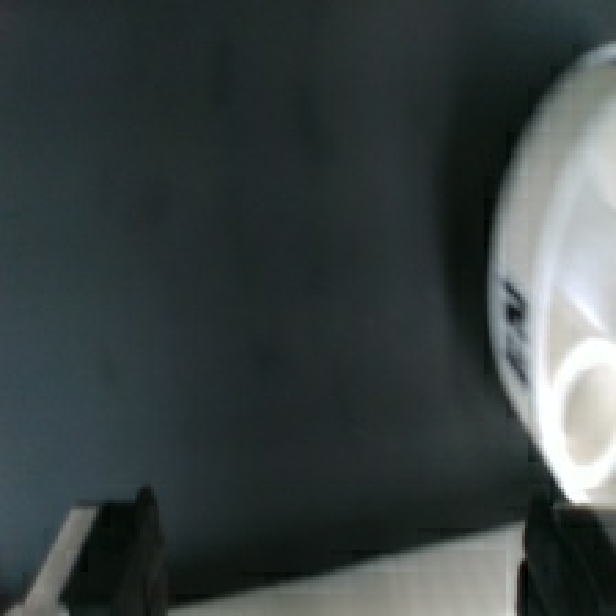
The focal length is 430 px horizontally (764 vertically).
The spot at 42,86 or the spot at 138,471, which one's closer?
spot at 42,86
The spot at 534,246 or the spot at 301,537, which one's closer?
spot at 534,246
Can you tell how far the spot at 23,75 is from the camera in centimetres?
15.4
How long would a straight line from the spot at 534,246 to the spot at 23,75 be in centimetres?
18.2
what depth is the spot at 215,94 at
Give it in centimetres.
15.9
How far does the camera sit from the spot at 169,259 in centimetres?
16.9
